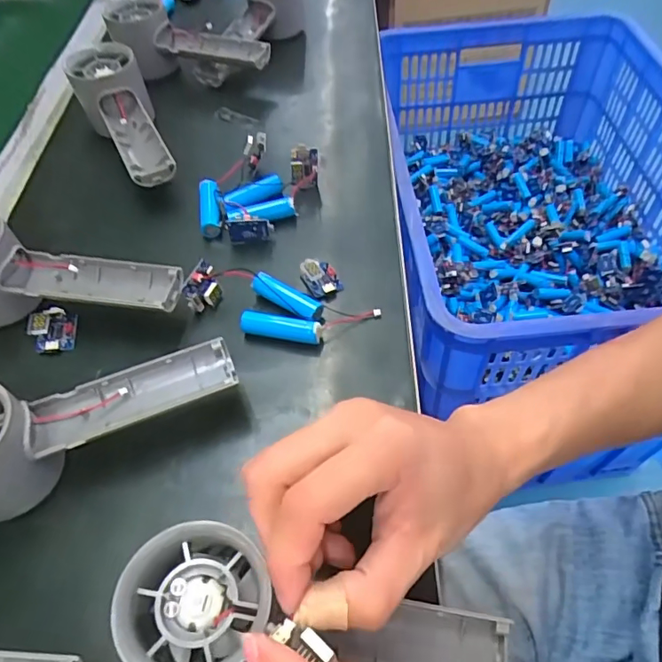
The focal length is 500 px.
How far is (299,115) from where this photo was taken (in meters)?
0.453

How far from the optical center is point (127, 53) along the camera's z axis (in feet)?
1.455

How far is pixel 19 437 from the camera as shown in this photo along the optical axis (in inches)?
9.88

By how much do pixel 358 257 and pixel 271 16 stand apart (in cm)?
29.2

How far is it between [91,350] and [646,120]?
0.775m

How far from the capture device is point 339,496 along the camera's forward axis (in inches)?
6.90

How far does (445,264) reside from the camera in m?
0.717

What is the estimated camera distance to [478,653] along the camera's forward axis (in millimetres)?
204

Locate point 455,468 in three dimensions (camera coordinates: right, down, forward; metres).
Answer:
(0.052, 0.058, 0.203)

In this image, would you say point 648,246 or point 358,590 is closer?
point 358,590

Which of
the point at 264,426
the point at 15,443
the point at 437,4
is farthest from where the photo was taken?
the point at 437,4

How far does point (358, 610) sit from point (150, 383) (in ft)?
0.563

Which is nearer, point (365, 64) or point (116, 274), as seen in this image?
point (116, 274)

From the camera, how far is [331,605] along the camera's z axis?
0.566 ft

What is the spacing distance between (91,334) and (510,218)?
2.066ft

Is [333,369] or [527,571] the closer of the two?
[333,369]

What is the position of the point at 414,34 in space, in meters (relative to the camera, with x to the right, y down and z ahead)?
(0.127, -0.440, 0.771)

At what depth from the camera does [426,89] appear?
82.4cm

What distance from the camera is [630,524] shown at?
36.5 centimetres

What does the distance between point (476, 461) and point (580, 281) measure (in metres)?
0.543

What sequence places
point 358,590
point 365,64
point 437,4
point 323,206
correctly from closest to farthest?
point 358,590 → point 323,206 → point 365,64 → point 437,4

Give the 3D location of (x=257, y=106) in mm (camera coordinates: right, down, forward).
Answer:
(-67, -208, 485)

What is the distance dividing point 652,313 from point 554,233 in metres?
0.312
